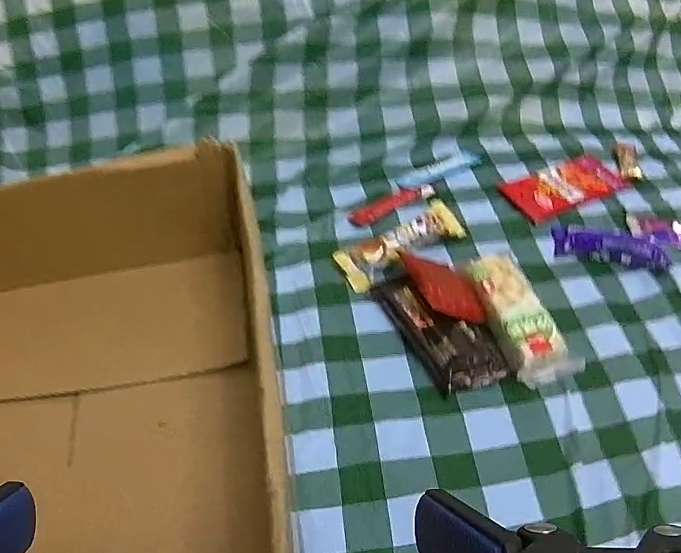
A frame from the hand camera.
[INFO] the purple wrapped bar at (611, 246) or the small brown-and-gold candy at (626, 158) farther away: The small brown-and-gold candy
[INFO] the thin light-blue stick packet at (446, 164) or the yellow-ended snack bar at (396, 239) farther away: The thin light-blue stick packet
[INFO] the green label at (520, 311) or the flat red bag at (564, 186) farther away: The flat red bag
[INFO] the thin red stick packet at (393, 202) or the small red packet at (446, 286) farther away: The thin red stick packet
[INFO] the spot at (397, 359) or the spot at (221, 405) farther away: The spot at (397, 359)
